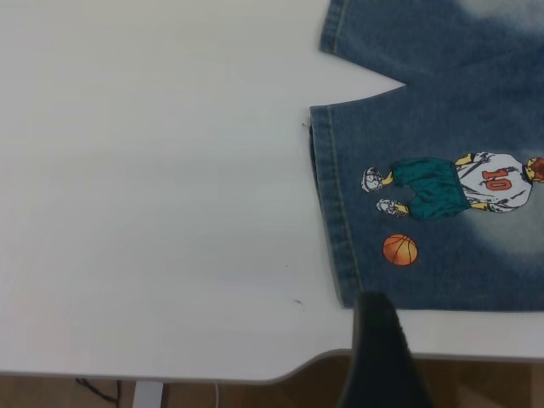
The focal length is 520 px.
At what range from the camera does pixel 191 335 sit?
0.416 metres

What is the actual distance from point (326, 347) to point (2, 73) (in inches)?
17.94

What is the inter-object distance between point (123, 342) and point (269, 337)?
0.116m

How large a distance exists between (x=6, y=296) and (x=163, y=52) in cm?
29.7

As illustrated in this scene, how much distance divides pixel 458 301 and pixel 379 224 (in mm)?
86

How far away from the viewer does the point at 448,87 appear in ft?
1.646

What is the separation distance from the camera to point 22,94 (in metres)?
0.554

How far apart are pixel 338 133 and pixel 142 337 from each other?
0.823 feet

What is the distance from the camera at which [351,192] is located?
1.500 ft

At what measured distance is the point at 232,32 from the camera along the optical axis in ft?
1.903

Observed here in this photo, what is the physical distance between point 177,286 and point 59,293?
0.317 feet

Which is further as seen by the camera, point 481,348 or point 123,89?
point 123,89

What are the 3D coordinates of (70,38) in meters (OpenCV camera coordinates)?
(-0.234, -0.194, 0.595)

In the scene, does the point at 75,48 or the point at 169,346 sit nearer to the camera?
the point at 169,346

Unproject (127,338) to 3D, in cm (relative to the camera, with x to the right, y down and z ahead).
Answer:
(-11.9, 10.3, 41.7)

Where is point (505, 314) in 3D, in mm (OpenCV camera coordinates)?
(177, 81, 409)

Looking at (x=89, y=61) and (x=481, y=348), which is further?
(x=89, y=61)

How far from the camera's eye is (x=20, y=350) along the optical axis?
0.413 m

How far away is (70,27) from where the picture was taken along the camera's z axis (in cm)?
60.5

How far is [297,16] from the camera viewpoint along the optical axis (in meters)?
0.586

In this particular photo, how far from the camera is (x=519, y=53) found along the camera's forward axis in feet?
1.675
